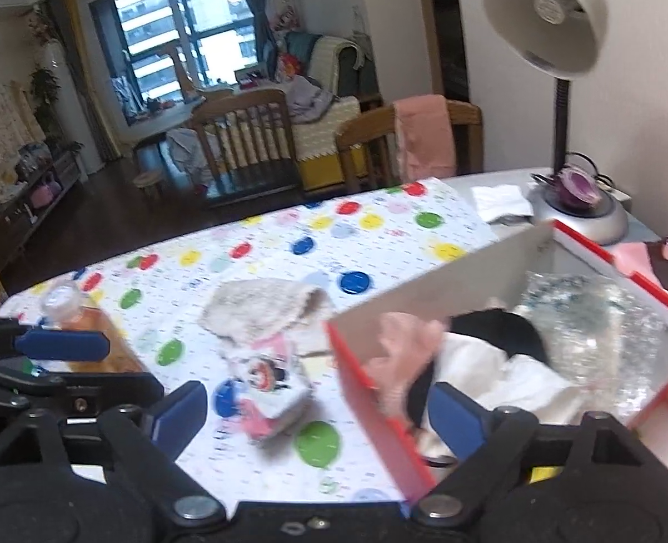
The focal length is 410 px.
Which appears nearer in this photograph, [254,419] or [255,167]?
[254,419]

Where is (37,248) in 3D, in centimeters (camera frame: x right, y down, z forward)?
(-247.3, -22.4, 282.6)

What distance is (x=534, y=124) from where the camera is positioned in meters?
0.860

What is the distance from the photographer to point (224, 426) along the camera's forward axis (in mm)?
396

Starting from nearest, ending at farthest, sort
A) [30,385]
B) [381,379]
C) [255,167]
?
1. [30,385]
2. [381,379]
3. [255,167]

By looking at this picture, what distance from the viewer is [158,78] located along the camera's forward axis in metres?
4.237

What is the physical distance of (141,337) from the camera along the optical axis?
0.536m

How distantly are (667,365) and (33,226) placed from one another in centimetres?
392.4

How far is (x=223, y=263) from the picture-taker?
2.120 feet

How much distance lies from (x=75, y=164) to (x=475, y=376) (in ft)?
15.608

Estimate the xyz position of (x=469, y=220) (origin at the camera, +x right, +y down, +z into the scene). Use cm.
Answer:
(21.1, -8.1, 62.0)

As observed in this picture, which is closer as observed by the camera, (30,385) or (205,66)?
(30,385)

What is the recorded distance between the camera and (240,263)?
63.7cm

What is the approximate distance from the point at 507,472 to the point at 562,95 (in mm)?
621

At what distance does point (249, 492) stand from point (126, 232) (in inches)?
108.08

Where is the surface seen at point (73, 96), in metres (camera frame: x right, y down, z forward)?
(-2.947, -2.048, 3.759)

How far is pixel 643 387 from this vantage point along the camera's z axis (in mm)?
238

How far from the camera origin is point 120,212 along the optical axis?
9.706 ft

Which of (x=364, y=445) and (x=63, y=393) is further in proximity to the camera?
(x=364, y=445)

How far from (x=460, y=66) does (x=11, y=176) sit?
13.402 feet

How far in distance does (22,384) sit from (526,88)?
103.5cm

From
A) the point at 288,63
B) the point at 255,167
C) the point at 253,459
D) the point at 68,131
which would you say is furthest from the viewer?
the point at 68,131

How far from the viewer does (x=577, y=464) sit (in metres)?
0.063
